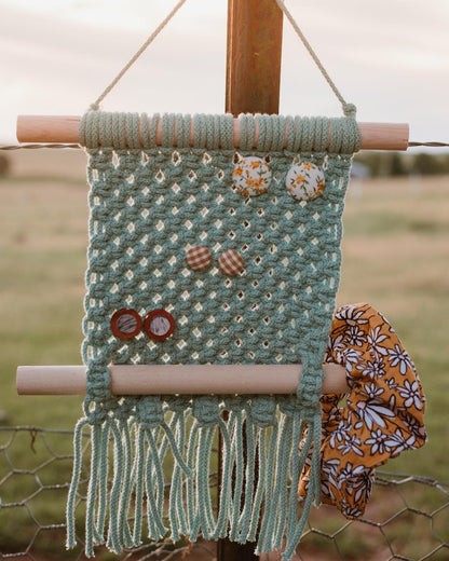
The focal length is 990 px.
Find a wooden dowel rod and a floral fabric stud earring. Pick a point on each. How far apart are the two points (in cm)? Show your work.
Wooden dowel rod: at (69, 132), depth ≈ 53.6 cm
Floral fabric stud earring: at (304, 181), depth ≈ 55.3 cm
Difference across the image ≈ 13.1 cm
Depth difference = 55.3 − 53.6 = 1.7 cm
Total distance = √(difference across the image² + depth difference²) = √(13.1² + 1.7²) = 13.2 cm
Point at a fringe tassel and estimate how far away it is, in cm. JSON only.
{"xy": [190, 474], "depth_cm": 57.2}
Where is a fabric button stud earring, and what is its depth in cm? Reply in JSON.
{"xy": [252, 176], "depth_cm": 54.9}
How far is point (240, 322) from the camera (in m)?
0.57
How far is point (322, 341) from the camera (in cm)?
56.3
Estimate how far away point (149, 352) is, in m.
0.56
